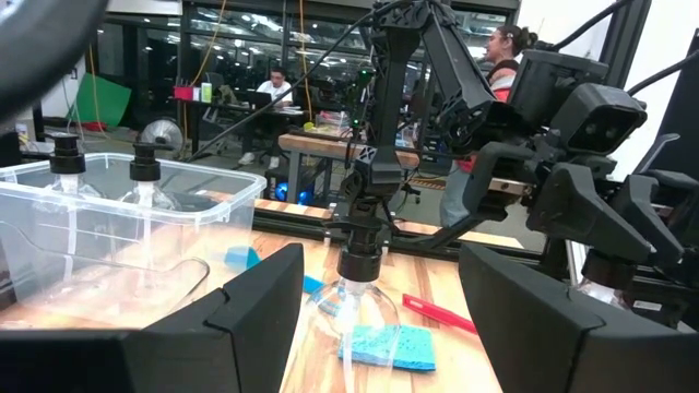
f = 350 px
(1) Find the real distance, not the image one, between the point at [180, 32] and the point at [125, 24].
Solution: 2.6 feet
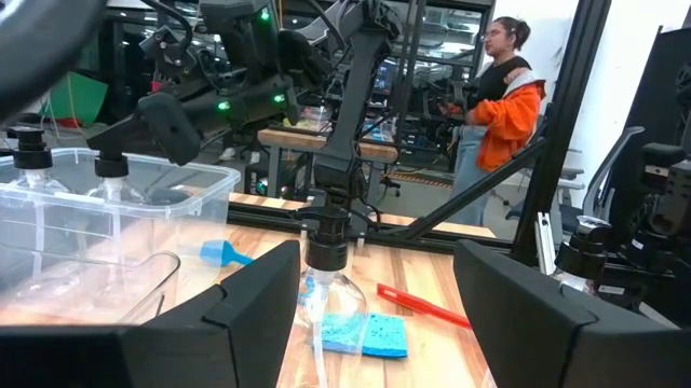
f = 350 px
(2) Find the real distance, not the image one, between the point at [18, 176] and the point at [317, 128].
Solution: 5.4 feet
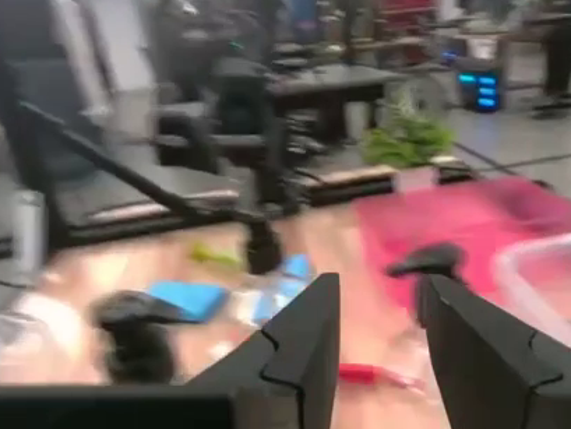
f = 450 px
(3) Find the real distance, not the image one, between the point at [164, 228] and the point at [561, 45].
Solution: 15.1 feet
